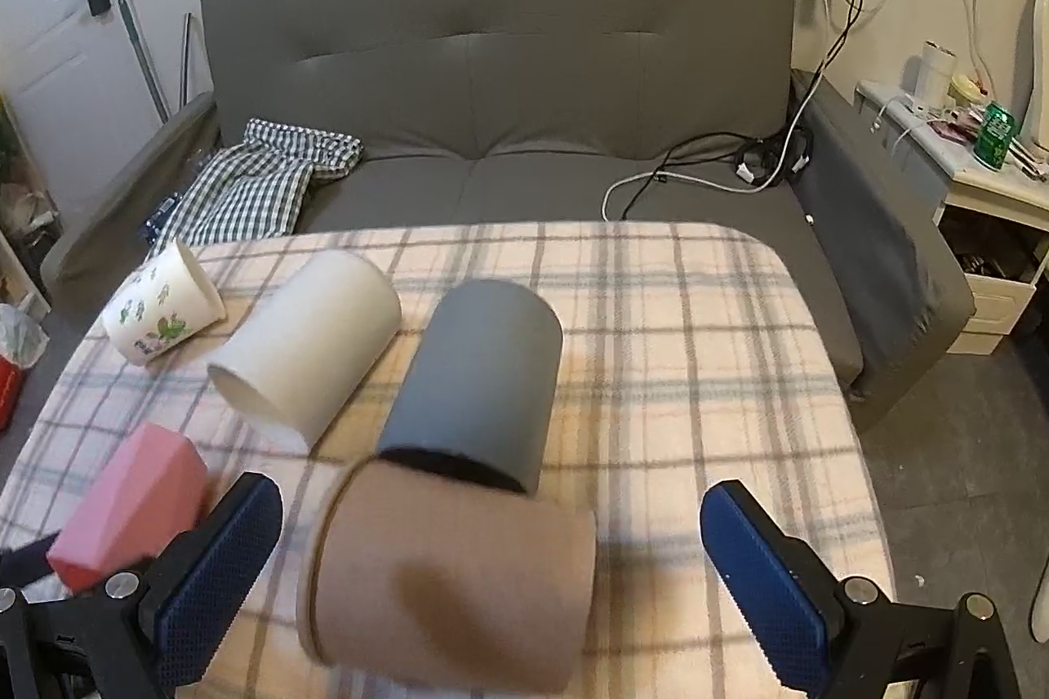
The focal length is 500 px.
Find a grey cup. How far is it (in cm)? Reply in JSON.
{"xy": [474, 390], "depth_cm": 19.5}
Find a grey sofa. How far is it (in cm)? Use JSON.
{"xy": [535, 113], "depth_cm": 82.3}
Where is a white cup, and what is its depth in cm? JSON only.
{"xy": [307, 349], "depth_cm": 23.1}
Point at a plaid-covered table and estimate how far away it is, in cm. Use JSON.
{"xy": [699, 358], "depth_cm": 27.8}
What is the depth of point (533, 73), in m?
0.779
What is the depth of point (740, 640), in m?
0.167
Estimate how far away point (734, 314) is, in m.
0.297
